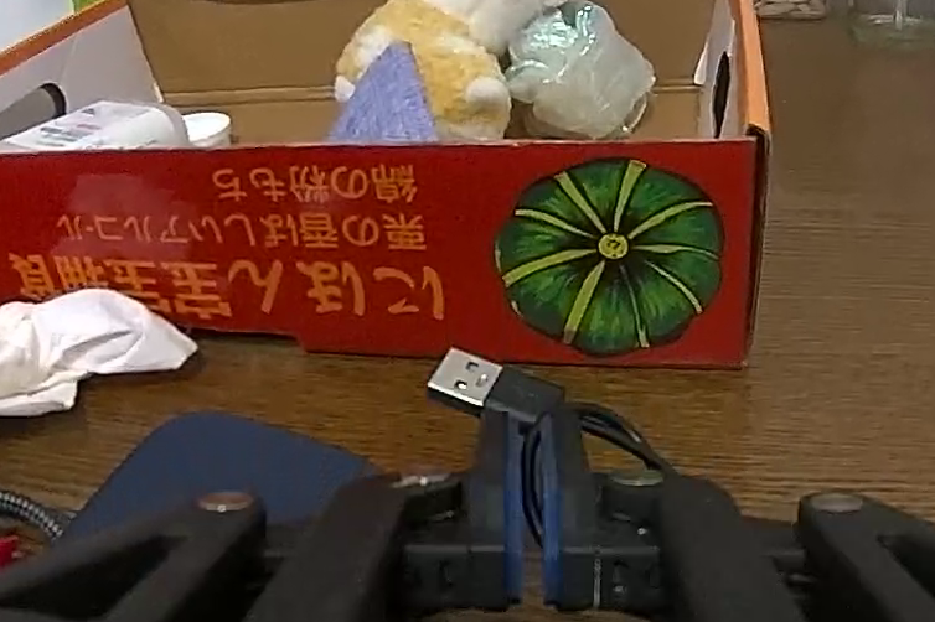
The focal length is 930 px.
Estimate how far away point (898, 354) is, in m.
0.25
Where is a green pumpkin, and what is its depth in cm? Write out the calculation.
Position in the image: (609, 252)
Edge pixels: (516, 207), (709, 304)
Span in pixels = √((709 - 516)² + (304 - 207)²) = 216 px
Real span ≈ 5.7 cm
Distance = focal length · real span / span in pixels = 930 · 5.7 / 216 = 24.5 cm
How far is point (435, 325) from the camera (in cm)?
25.9
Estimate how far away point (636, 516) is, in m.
0.10
